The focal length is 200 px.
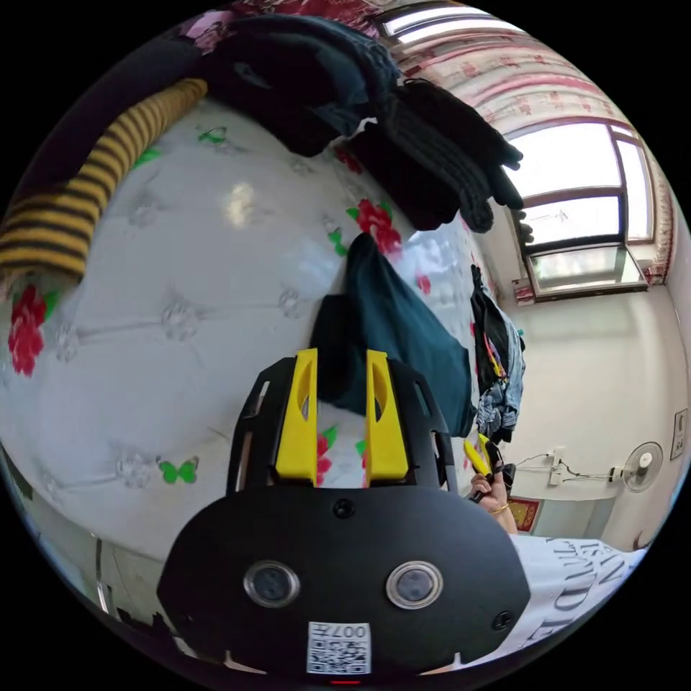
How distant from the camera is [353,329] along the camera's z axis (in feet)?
0.841

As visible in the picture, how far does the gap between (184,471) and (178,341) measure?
0.118 meters

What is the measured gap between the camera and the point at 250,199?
0.614 ft

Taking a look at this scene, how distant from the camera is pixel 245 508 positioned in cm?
4.3

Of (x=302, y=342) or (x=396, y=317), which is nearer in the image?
(x=302, y=342)

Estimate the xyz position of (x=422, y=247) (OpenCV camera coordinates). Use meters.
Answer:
(0.208, -0.288, 0.498)

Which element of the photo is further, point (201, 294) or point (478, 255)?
point (478, 255)

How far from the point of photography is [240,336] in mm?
181

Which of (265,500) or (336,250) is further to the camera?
(336,250)

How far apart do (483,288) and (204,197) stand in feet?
4.289

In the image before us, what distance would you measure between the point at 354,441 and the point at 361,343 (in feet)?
0.463

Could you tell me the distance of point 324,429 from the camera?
242 mm

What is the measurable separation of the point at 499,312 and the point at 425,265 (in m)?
0.778

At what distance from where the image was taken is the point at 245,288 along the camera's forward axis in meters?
0.186

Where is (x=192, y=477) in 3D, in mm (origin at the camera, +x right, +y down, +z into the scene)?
(-141, 115, 131)

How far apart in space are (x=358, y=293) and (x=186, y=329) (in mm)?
211

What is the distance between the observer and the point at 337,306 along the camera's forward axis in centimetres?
25.8

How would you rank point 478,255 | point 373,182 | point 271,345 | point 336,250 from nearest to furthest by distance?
point 271,345, point 336,250, point 373,182, point 478,255

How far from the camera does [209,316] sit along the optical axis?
0.530 ft

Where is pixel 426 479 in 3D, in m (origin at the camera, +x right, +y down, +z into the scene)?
(0.027, 0.043, 0.058)

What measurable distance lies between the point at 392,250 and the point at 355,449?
0.377 m

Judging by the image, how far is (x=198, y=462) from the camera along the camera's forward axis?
0.454 ft

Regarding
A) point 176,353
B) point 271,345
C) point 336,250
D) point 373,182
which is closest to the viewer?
point 176,353
